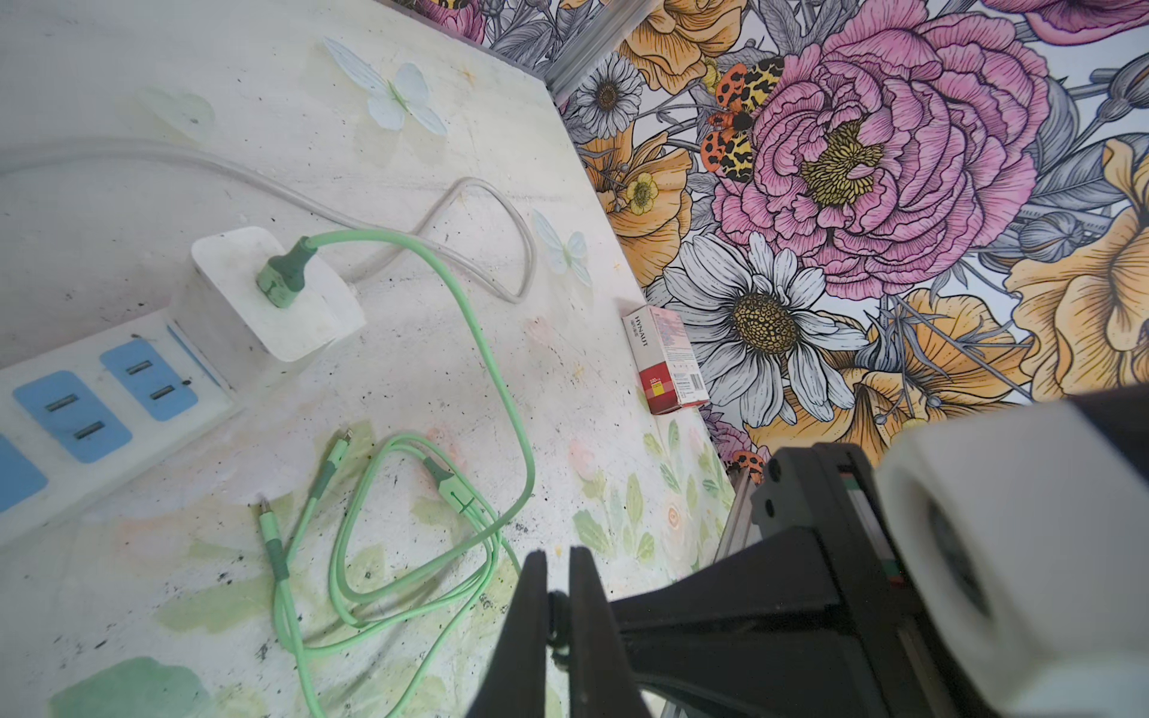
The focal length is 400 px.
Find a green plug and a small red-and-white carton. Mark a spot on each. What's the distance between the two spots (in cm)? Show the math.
Green plug: pixel (281, 275), depth ≈ 16.3 cm
Small red-and-white carton: pixel (660, 342), depth ≈ 53.4 cm
Offset in the image plane ≈ 24.3 cm
Depth offset = 53.4 - 16.3 = 37.1 cm
Total distance = sqrt(offset in the image plane^2 + depth offset^2) = sqrt(24.3^2 + 37.1^2) = 44.3 cm
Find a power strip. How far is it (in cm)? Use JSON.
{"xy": [105, 402], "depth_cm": 15.7}
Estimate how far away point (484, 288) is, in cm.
38.3
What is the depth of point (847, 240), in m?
0.568
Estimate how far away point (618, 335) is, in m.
0.547
